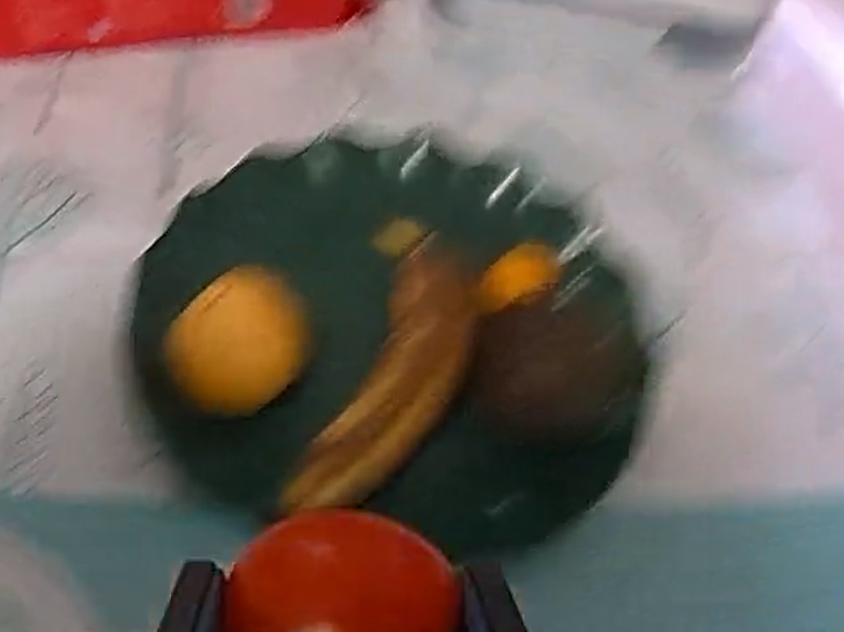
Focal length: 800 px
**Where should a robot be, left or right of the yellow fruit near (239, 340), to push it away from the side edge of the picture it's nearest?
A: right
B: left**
B

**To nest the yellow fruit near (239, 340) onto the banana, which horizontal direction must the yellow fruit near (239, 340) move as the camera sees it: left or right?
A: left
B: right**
B

